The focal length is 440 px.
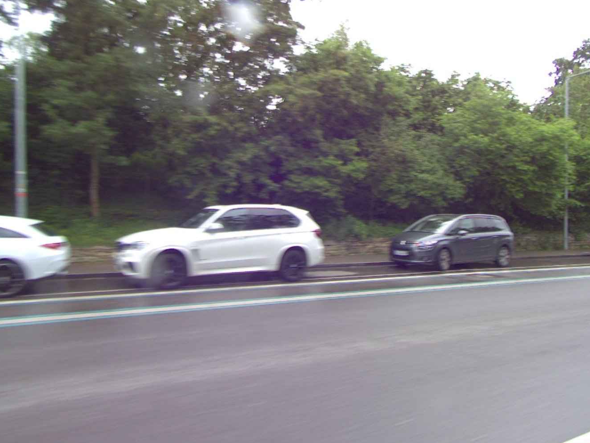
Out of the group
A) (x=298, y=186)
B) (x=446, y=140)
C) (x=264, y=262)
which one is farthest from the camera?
(x=446, y=140)

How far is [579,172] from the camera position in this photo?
23.3 meters

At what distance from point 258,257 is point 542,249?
1514cm

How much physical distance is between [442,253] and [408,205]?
28.7ft

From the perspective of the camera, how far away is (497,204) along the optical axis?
66.7ft

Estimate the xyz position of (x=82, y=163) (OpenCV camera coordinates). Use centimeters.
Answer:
(-703, -184, 1412)

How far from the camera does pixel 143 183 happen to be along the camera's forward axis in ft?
57.2

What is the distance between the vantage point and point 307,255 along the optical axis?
1055 cm

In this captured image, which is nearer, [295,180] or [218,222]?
[218,222]

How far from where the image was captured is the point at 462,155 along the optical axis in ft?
58.6

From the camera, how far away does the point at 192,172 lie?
15929 millimetres

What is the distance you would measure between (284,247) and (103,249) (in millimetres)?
5728

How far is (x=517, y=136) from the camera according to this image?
17.6m

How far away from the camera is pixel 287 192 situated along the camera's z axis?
612 inches

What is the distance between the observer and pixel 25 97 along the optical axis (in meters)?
13.6

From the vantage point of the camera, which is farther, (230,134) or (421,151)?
(421,151)

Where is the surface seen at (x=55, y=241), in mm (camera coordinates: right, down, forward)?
(-4601, 379, 8249)

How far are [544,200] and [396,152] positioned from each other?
689 centimetres

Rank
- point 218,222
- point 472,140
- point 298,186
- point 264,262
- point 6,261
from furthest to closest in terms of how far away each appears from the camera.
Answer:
1. point 472,140
2. point 298,186
3. point 218,222
4. point 264,262
5. point 6,261

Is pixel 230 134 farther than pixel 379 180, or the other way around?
pixel 379 180

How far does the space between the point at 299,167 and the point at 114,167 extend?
6.43m

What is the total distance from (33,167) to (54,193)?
3.10ft

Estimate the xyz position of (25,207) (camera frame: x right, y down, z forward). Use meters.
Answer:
(-8.33, -0.40, 13.17)
